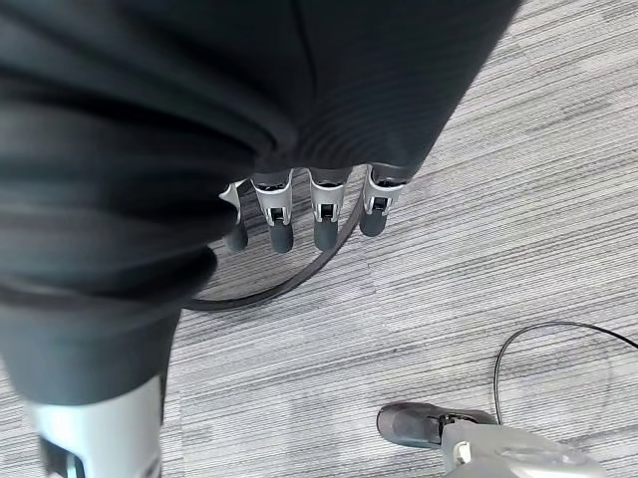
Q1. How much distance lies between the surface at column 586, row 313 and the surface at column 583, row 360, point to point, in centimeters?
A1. 7.8cm

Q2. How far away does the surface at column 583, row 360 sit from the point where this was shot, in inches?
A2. Roughly 19.7in from the viewpoint.

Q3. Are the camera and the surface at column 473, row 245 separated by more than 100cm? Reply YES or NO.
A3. NO.

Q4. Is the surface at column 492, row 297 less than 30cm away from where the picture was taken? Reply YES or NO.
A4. NO.

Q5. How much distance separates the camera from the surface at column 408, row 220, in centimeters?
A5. Close to 63.6cm.

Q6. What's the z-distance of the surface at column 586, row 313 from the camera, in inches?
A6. Roughly 20.3in from the viewpoint.

